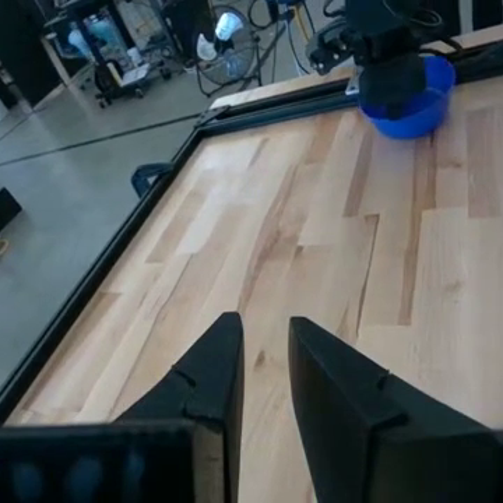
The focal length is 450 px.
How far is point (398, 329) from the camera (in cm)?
38.1
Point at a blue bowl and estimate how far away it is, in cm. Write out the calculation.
Position in the image: (421, 120)
Endpoints: (380, 132), (454, 74)
Apparent span = sqrt((454 - 380)^2 + (132 - 74)^2) = 94 px
Physical span: about 11.3 cm
Distance = focal length * physical span / apparent span = 450 * 11.3 / 94 = 54.1 cm
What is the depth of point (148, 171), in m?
0.782
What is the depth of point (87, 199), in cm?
316.2
